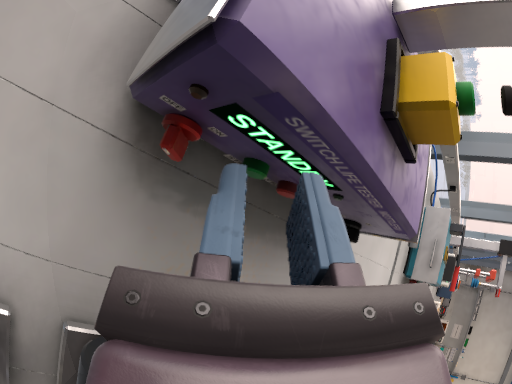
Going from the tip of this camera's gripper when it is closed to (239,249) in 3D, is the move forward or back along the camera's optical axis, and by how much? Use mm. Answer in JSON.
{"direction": "back", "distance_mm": 49}

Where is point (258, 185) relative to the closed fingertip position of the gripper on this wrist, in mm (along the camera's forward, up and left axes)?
(129, 10, 4)

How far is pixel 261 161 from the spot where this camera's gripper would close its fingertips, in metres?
0.073

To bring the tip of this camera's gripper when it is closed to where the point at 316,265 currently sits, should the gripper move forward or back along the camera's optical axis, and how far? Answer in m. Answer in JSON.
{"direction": "back", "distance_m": 0.046}

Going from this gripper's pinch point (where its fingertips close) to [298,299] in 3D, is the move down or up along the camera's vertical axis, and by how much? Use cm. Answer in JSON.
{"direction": "down", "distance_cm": 2.4}

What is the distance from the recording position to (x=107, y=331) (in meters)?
0.049

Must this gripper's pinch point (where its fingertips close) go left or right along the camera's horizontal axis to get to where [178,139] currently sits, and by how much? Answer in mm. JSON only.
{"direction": "left", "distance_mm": 54}

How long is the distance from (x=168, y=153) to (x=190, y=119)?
2.5 cm

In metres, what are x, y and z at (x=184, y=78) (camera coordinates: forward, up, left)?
(0.114, 0.053, 0.034)

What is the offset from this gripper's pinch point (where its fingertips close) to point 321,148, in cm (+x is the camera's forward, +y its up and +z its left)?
(1.1, 2.7, -3.0)

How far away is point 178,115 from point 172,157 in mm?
29

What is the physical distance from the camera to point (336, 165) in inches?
6.23

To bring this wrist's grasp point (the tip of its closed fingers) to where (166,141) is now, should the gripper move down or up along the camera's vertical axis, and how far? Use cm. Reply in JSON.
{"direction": "up", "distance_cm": 3.3}

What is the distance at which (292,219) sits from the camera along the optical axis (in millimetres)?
129

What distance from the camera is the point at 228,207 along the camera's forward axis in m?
0.095

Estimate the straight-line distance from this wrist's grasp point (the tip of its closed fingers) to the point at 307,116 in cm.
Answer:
4.4

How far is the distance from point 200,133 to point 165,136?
24 millimetres

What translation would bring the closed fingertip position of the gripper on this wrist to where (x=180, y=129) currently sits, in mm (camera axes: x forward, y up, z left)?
(24, 41, 52)

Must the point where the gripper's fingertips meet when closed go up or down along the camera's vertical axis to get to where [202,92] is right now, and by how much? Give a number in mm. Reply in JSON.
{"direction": "up", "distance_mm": 50}

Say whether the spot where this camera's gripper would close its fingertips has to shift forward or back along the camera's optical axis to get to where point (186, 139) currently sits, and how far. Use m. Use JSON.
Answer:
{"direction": "forward", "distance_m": 0.040}
